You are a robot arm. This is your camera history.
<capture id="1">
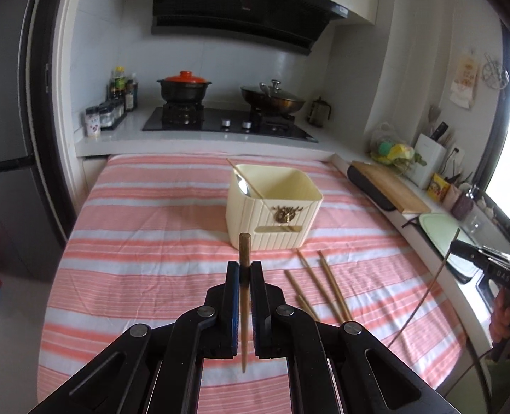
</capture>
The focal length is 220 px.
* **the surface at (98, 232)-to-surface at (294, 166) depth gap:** 440mm.
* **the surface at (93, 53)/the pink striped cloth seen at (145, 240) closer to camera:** The pink striped cloth seen at (145, 240).
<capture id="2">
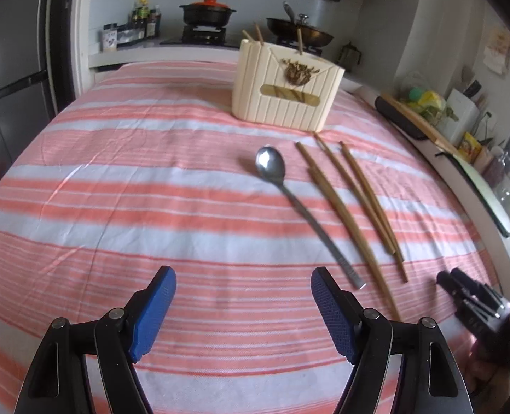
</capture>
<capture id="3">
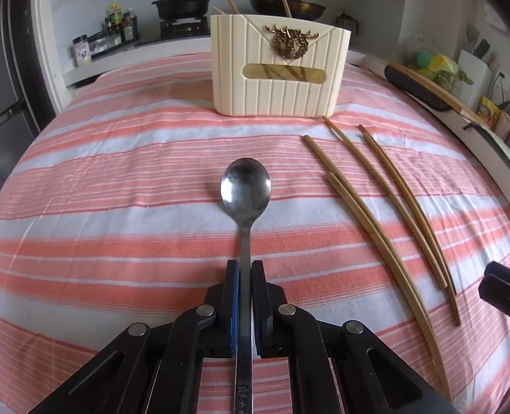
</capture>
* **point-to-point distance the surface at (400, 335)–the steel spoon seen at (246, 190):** 145mm.
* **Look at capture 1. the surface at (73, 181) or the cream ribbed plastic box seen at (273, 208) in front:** The cream ribbed plastic box seen at (273, 208).
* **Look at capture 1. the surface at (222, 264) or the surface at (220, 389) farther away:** The surface at (222, 264).
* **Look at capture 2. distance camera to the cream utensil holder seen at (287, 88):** 291mm.
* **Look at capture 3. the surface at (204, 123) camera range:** 230mm.
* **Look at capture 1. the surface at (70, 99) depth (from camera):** 461mm.
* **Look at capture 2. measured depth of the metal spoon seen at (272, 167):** 235mm.
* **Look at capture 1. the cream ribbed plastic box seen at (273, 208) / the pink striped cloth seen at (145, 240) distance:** 250mm.
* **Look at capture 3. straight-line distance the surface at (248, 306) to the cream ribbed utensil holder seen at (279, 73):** 228mm.
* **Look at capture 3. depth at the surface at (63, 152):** 194mm.
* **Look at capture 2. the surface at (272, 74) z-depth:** 273mm.
